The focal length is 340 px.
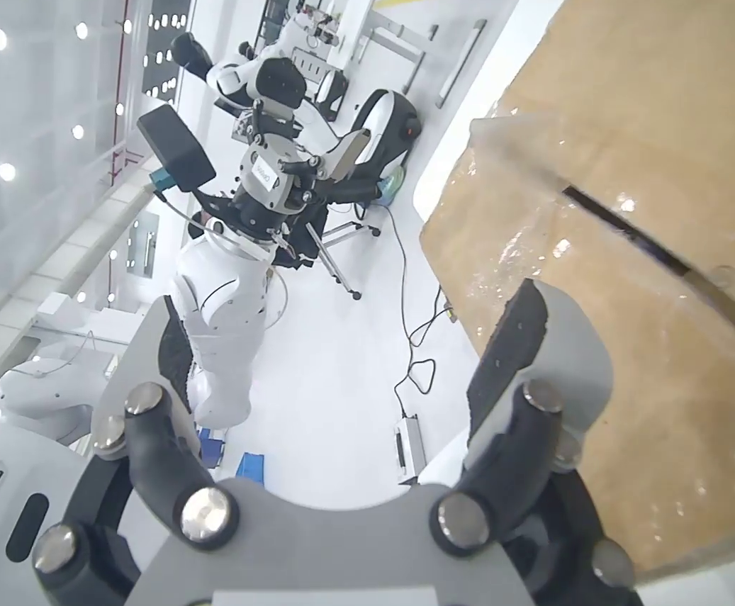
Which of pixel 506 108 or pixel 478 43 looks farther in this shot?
pixel 478 43

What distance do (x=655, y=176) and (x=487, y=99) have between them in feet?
1.655

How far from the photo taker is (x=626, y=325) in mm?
172

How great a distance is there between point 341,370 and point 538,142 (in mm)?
2287

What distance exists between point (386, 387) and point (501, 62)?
5.212 feet

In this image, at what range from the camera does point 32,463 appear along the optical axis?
34.6 cm

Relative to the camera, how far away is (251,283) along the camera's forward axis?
38.3 cm

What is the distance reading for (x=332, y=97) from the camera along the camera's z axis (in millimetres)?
3993

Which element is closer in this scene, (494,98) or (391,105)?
(494,98)

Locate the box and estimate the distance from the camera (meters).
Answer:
(682, 65), 0.159 meters

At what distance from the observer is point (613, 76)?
0.640 feet

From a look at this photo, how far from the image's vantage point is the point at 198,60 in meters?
1.743

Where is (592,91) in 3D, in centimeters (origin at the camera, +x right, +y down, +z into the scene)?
(14.3, -13.3, 20.7)

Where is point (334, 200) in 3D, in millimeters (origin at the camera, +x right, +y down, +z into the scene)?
(-219, -644, 2111)

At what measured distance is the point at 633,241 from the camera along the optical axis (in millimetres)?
174

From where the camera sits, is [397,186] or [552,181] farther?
[397,186]

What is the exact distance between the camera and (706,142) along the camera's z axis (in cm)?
14.6
